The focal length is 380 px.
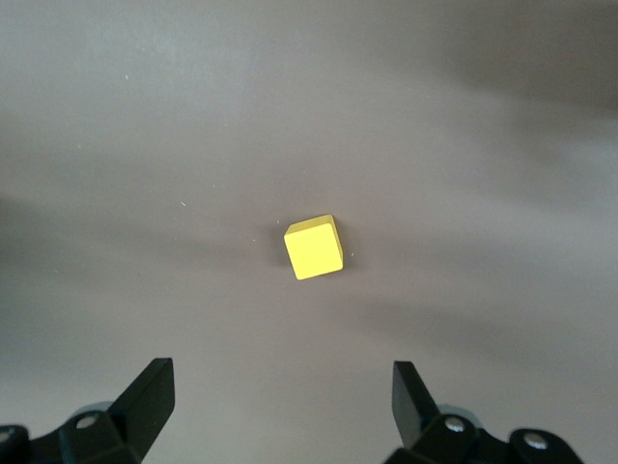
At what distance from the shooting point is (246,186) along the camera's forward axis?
413mm

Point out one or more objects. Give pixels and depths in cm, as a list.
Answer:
- block (315, 247): 36.8 cm

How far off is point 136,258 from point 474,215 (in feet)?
1.279

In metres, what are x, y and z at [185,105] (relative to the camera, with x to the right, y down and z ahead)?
(-0.134, -0.136, 0.398)

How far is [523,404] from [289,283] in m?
0.321

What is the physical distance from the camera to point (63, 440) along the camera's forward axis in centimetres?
10.0

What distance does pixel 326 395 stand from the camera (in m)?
0.467

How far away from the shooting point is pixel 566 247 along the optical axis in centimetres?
40.3

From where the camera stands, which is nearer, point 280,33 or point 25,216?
point 280,33

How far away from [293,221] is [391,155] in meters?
0.128

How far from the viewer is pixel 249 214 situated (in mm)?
421

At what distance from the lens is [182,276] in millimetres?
444

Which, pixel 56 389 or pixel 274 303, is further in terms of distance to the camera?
pixel 56 389

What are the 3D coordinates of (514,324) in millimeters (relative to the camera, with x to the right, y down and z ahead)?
(234, 105, 427)

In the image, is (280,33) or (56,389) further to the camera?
(56,389)

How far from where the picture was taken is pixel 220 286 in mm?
444

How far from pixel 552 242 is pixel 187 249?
408mm

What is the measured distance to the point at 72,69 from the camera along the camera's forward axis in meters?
0.397
